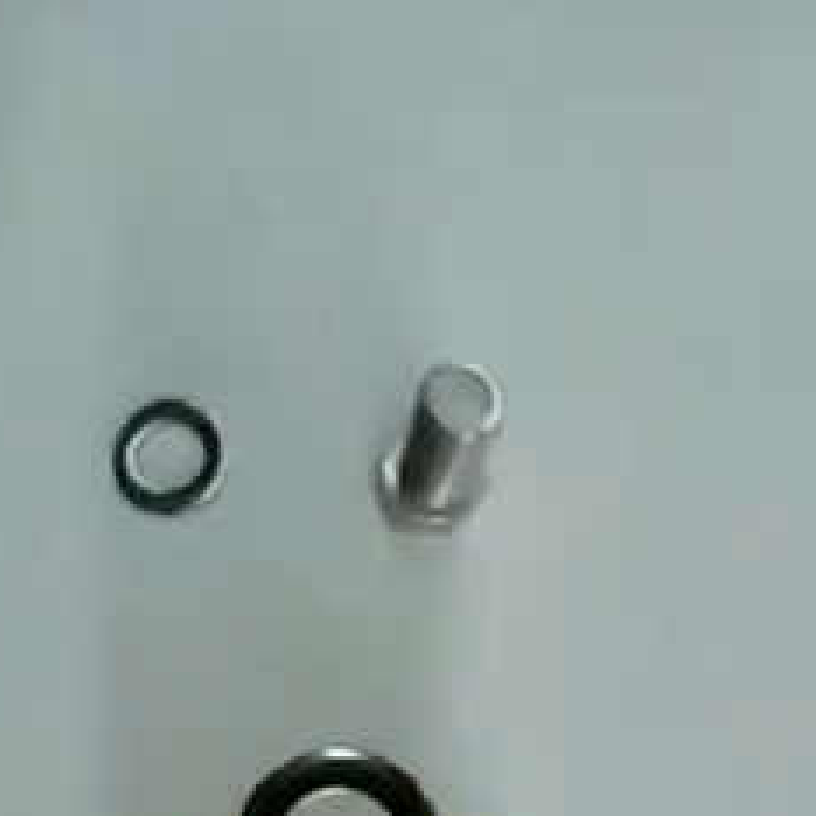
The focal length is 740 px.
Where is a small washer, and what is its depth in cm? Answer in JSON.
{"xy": [169, 415], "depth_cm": 21.8}
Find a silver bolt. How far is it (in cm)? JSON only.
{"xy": [436, 471], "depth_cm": 17.2}
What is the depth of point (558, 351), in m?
0.219
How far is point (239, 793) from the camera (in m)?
0.194
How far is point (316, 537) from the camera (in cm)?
20.9
